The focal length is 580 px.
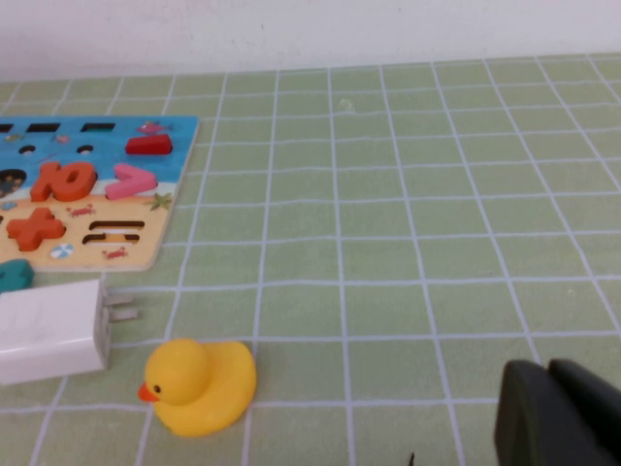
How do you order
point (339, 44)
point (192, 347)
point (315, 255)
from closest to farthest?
point (192, 347) → point (315, 255) → point (339, 44)

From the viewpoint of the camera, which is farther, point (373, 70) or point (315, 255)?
point (373, 70)

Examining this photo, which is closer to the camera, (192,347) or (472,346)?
(192,347)

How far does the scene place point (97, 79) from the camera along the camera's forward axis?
0.573 meters

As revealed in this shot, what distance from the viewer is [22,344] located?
303 millimetres

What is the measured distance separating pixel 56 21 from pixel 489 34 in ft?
1.343

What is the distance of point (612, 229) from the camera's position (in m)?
0.404

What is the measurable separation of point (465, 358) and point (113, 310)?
0.209 m

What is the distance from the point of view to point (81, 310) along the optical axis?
1.046 ft

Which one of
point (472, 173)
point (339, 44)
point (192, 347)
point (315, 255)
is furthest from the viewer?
point (339, 44)

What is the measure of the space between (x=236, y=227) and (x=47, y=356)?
0.502 feet

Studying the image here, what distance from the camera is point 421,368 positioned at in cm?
32.7

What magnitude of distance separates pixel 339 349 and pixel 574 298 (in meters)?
0.150

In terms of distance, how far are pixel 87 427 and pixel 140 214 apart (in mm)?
163

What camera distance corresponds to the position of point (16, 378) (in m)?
0.314

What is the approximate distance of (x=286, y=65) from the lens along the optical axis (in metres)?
0.584

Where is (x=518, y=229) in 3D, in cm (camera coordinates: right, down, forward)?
(14.9, -0.7, 40.6)

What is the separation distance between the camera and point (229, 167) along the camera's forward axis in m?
0.465

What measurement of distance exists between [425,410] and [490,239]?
14.2 centimetres

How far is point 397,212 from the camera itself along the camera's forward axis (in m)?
0.421

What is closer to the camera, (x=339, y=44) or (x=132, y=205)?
(x=132, y=205)

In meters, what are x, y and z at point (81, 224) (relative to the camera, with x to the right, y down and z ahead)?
(-0.154, -0.010, 0.413)

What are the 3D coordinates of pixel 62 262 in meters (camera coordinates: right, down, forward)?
(-0.158, 0.015, 0.388)
